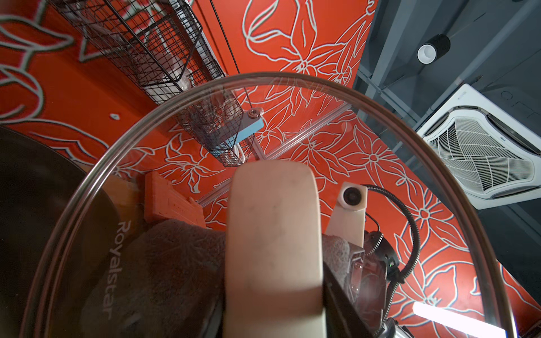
Prompt: What's the distance to the bar handle at <273, 234> from the camera position, in inches? No need to be exact.
Response: 3 inches.

Prompt: which is deeper the point at <370, 11> or the point at <103, 186>
Response: The point at <370, 11>.

Prompt: Which is the more distant of the point at <90, 143> and the point at <155, 11>?
Response: The point at <90, 143>.

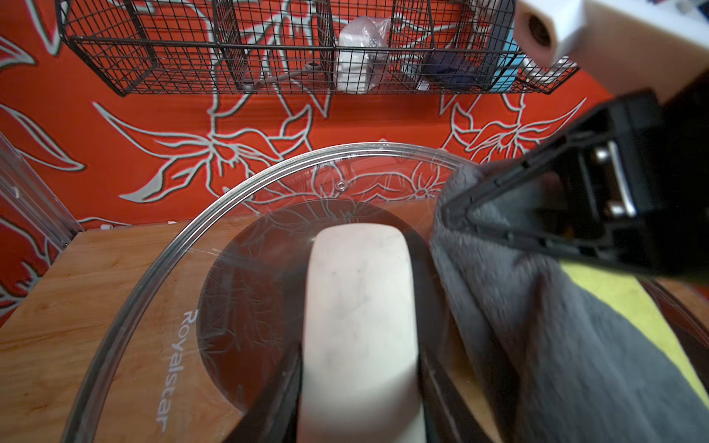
Prompt: What's the distance to the point at <435, 390> from the camera position, in inches? No need to be exact.
Response: 3 inches.

Prompt: which is deeper the point at <227, 117> or the point at <362, 19>
Response: The point at <227, 117>.

Prompt: Which is the more distant of the point at <84, 92> and the point at <610, 331>?
Response: The point at <84, 92>.

